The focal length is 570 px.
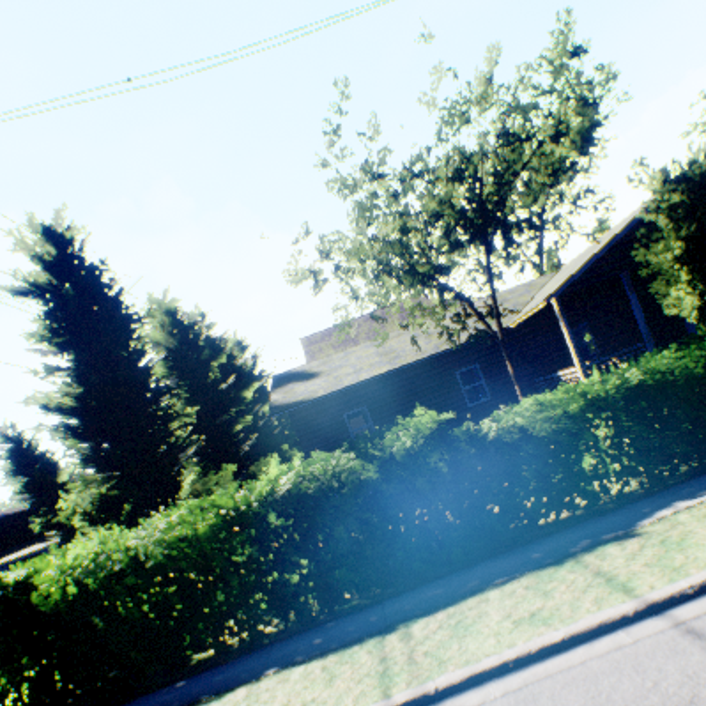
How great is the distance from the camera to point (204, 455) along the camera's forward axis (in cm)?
2344

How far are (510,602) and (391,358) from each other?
58.4 ft

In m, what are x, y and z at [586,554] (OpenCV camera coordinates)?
(3.04, 2.63, 6.92)

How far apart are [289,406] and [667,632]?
18.5 meters

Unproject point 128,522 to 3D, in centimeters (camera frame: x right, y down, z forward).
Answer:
(-555, 427, 1387)

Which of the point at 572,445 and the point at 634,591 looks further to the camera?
the point at 572,445

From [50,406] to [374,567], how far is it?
1002cm

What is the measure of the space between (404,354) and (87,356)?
12.7 m

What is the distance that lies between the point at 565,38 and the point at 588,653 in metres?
10.9

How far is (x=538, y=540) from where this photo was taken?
326 inches

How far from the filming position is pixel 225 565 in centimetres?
838

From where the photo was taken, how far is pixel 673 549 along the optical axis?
6071 mm

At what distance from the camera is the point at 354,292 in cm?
1444

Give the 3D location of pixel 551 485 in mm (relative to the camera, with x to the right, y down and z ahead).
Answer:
(3153, 2132, 8629)

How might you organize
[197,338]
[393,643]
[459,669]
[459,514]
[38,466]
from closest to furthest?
[459,669] → [393,643] → [459,514] → [197,338] → [38,466]

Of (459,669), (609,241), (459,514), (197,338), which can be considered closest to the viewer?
(459,669)

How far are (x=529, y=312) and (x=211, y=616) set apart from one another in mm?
15146

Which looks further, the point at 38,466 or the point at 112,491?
the point at 38,466

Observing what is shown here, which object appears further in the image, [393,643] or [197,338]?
[197,338]

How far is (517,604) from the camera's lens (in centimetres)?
618

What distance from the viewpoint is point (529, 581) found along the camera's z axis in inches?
266

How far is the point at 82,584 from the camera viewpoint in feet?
28.1

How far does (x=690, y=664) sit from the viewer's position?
4.05m
